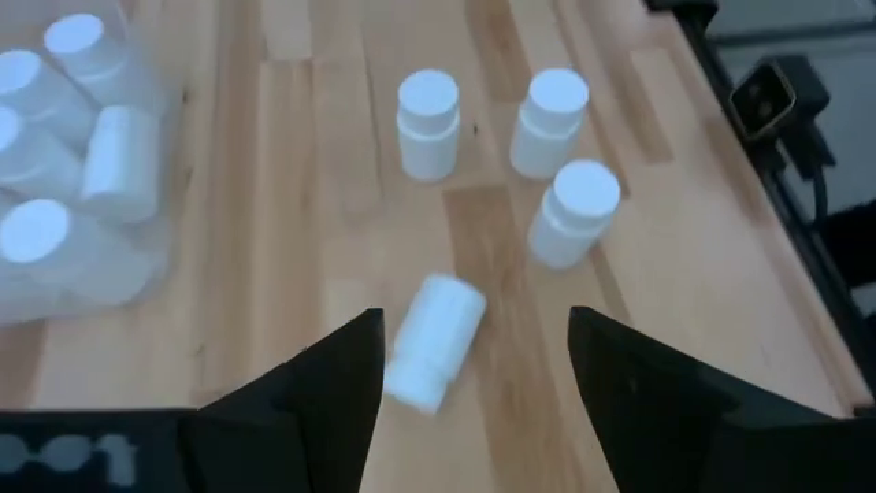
(1) Is the tipped-over white bottle at pixel (448, 307) beyond where the jaws end up after a 0.23 m advance along their pointing direction? Reply YES or NO.
Solution: NO
(2) how much do we shift the wrist sideways to center the fingers on the tipped-over white bottle at pixel (448, 307)
Solution: left 0.007 m
